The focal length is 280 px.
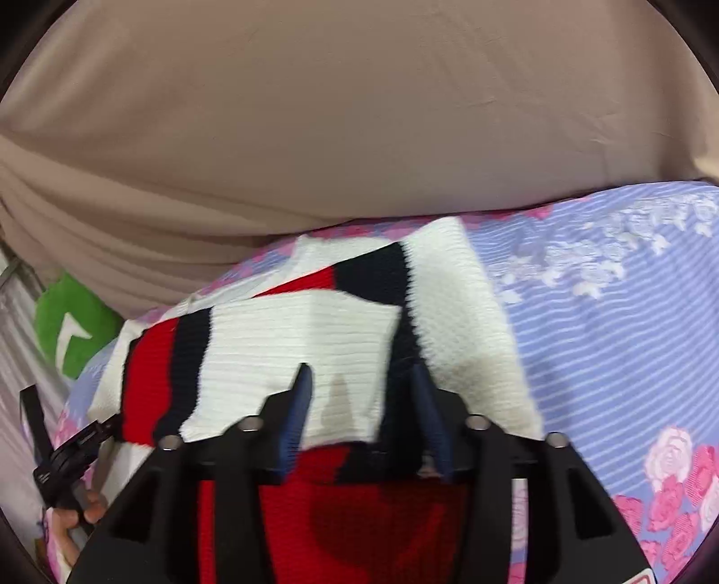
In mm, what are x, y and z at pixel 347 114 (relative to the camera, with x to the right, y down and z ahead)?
(-12, -130, 159)

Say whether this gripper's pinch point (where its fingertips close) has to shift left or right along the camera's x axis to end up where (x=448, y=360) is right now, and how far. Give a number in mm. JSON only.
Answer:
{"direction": "right", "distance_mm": 39}

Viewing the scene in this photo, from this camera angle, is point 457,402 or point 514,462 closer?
point 514,462

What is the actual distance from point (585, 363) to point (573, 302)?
37 mm

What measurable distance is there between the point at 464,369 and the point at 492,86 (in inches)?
7.29

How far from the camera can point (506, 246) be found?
0.179 m

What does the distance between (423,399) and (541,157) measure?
213 mm

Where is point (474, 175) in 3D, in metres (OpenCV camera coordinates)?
(0.089, -0.104, 0.196)

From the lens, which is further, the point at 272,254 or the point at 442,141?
the point at 272,254

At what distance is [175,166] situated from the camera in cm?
18.1

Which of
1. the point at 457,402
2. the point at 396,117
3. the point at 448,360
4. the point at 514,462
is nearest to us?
the point at 514,462

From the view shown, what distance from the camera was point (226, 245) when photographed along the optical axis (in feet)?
1.096

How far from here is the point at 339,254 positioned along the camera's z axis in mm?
227

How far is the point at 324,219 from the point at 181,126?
0.159m

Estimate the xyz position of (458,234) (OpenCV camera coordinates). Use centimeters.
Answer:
(5.9, -4.4, 16.5)

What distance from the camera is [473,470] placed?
0.062 metres

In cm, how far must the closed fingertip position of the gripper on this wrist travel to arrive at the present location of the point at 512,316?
8.7

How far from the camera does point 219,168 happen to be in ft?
0.626

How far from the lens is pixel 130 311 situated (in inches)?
17.67

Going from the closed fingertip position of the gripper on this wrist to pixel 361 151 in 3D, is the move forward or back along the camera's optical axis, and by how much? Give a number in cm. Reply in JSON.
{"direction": "forward", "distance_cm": 5.5}

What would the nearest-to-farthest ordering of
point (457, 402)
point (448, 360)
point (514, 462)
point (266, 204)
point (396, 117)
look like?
1. point (514, 462)
2. point (457, 402)
3. point (448, 360)
4. point (396, 117)
5. point (266, 204)

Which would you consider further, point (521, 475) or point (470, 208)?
point (470, 208)

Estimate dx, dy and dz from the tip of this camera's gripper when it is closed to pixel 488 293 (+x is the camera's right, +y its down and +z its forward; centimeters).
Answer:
(6.4, -4.2, 0.7)

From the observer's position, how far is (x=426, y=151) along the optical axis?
0.182 m

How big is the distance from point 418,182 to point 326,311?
0.132m

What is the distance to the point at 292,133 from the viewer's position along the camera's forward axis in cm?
16.9
